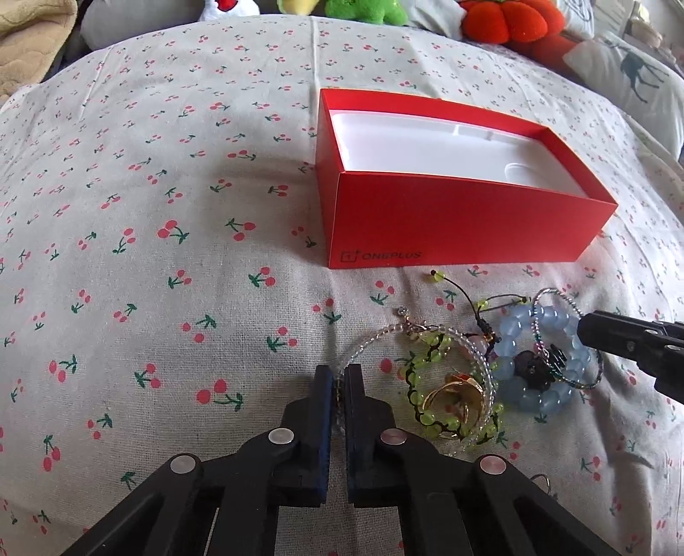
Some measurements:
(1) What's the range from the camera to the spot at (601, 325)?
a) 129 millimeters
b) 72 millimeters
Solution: a
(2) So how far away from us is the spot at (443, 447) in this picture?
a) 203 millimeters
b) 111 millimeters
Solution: b
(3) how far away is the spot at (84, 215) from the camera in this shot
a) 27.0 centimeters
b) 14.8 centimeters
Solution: b
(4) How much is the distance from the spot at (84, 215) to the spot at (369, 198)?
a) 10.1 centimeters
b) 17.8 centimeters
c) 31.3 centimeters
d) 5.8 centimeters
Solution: b
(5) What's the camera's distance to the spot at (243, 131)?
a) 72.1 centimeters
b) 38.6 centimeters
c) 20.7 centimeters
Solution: c
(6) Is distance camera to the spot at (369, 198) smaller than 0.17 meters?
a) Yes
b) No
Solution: a
